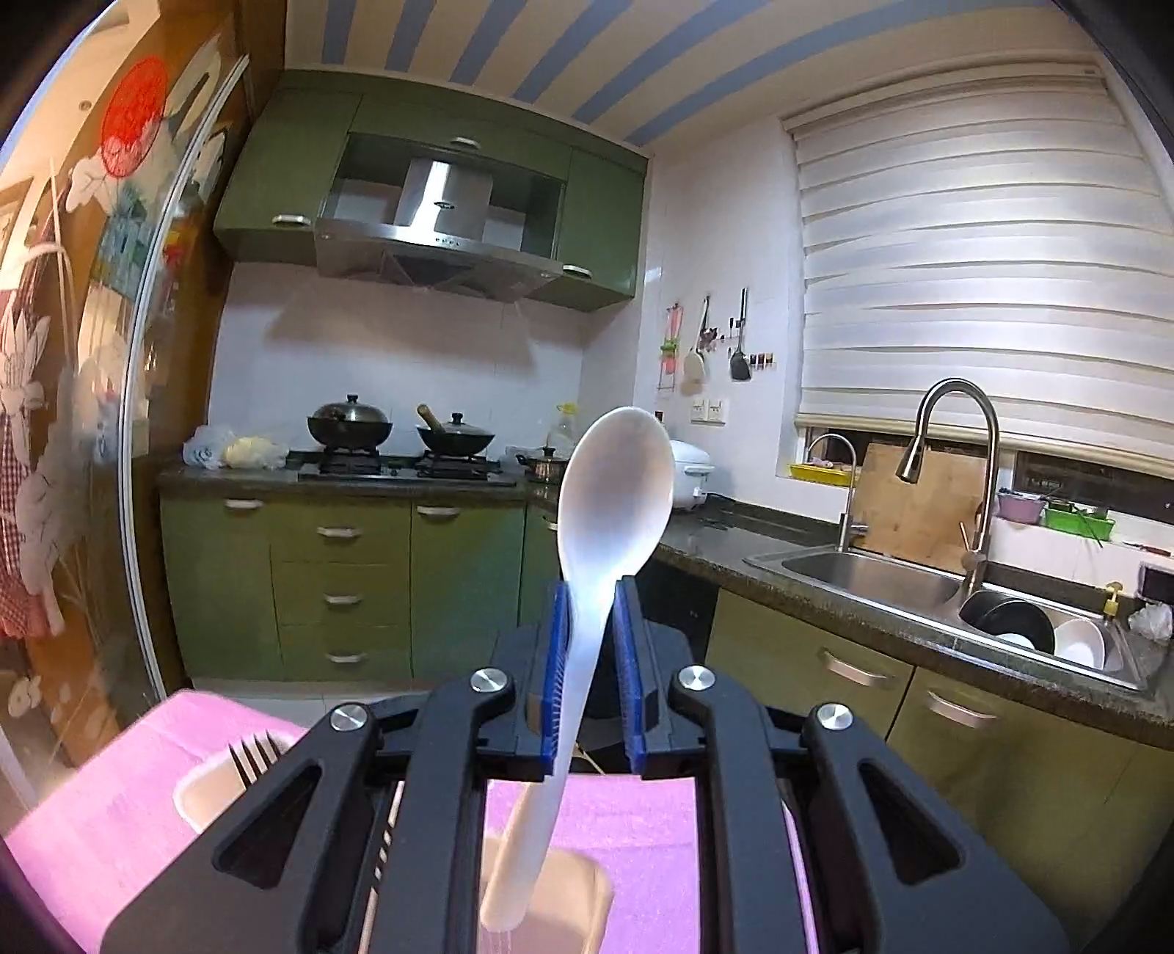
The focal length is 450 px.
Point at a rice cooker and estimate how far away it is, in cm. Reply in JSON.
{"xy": [695, 465], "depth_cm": 131.0}
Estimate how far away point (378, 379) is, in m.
1.723
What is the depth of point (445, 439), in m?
1.564
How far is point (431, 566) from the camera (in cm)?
140.1
